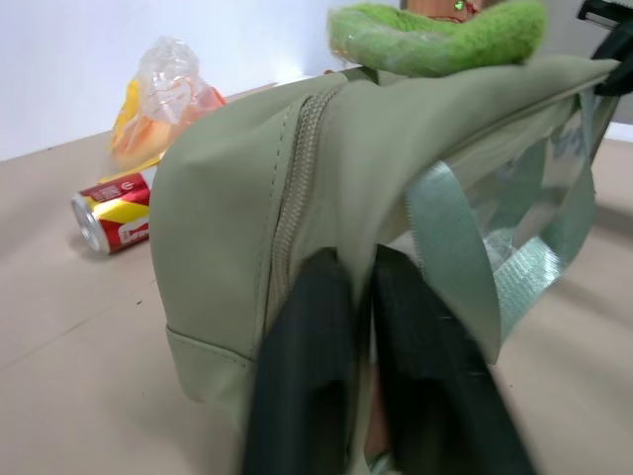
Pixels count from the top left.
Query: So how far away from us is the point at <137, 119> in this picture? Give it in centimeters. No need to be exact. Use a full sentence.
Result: The distance between the lens and the point at <137, 119> is 36 centimeters.
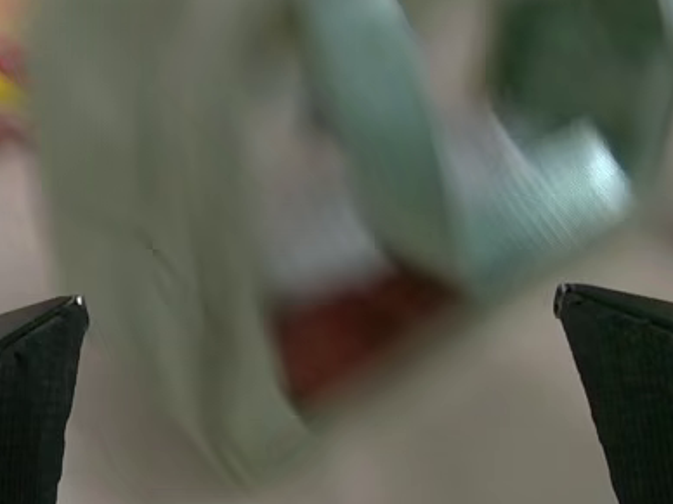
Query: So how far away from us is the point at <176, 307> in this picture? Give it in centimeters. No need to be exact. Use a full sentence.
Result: The distance between the lens and the point at <176, 307> is 17 centimeters.
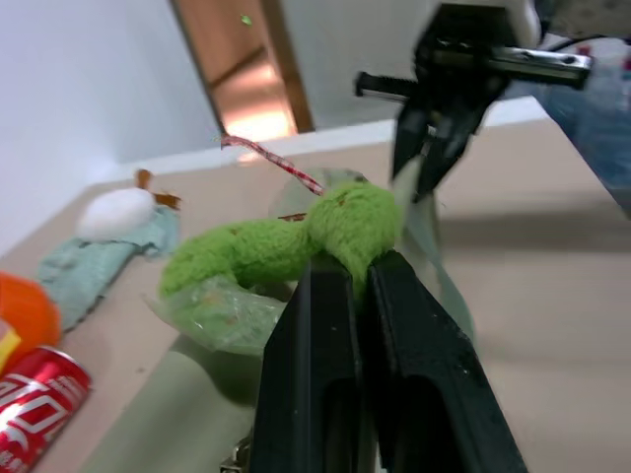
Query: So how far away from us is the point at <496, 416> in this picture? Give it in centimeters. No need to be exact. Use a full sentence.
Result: The distance between the lens and the point at <496, 416> is 5 centimeters.
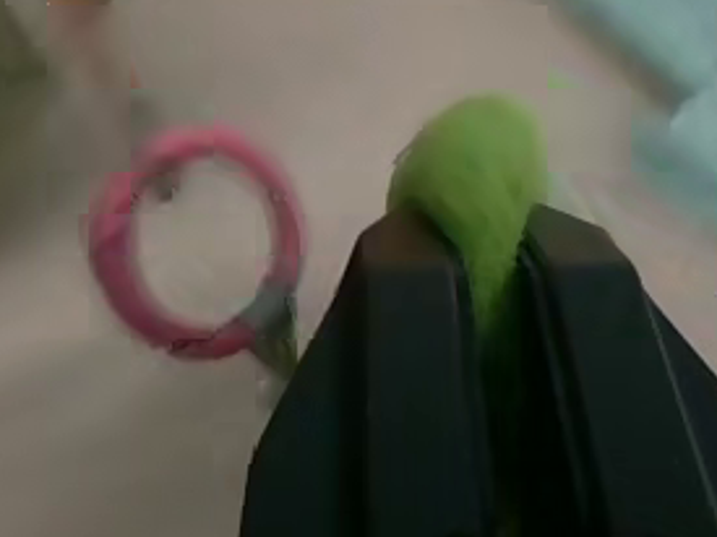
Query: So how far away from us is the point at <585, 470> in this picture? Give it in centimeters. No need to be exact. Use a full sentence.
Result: The distance between the lens and the point at <585, 470> is 7 centimeters.
